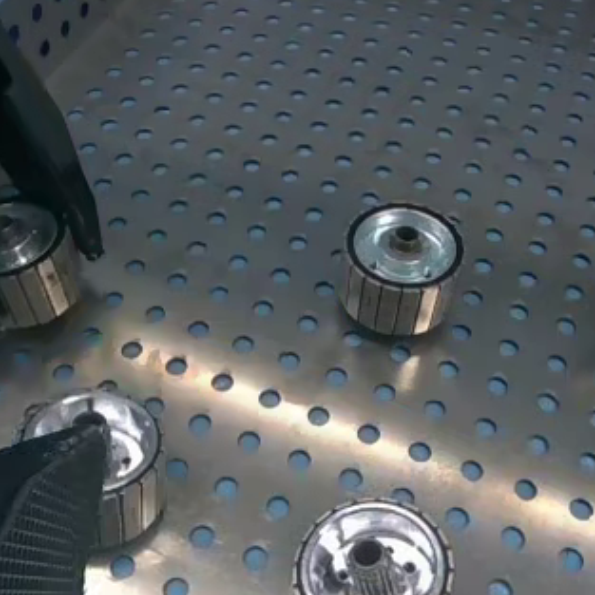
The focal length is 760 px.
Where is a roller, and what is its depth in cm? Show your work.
Position in the image: (371, 584)
Edge pixels: (295, 590), (449, 590)
Span in pixels = 449 − 295 = 154 px
Physical span ≈ 3.7 cm
Depth = focal length × physical span / span in pixels = 760 × 3.7 / 154 = 18.3 cm
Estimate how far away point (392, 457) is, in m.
0.23
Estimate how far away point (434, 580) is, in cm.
18.3
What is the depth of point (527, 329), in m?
0.26
